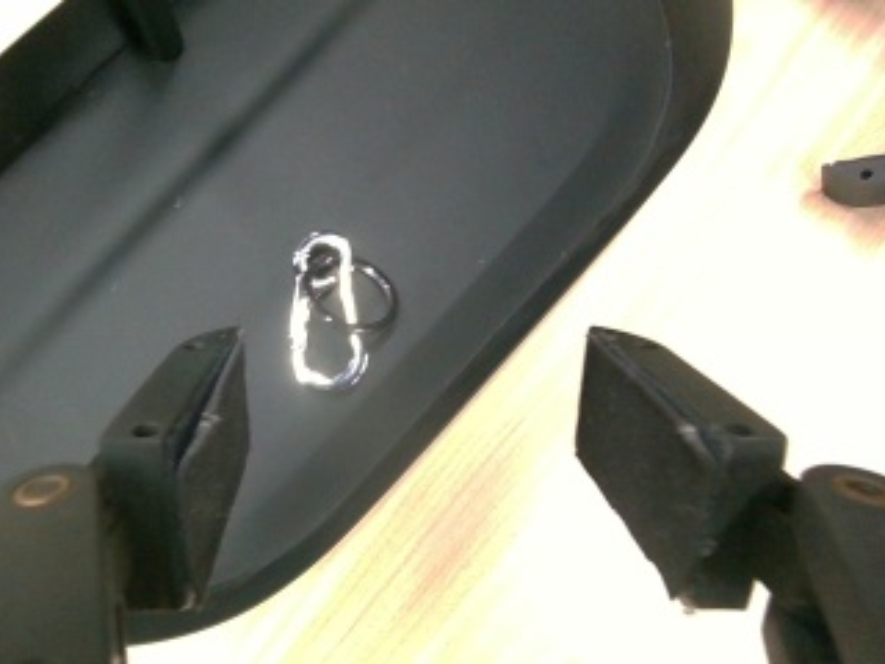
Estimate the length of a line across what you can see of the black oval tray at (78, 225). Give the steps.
Physical size: about 16.3 cm
Edge pixels: (28, 33), (452, 414)
Size in the image = sqrt((452 - 28)^2 + (414 - 33)^2) = 570 px
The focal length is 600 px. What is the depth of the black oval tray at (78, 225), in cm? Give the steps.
Depth = focal length * physical size / size in the image = 600 * 16.3 / 570 = 17.2 cm
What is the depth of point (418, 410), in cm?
18.6
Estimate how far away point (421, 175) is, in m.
0.195
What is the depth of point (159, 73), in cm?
19.2
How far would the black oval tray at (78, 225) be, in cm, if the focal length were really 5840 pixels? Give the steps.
Depth = focal length * physical size / size in the image = 5840 * 16.3 / 570 = 167.0 cm
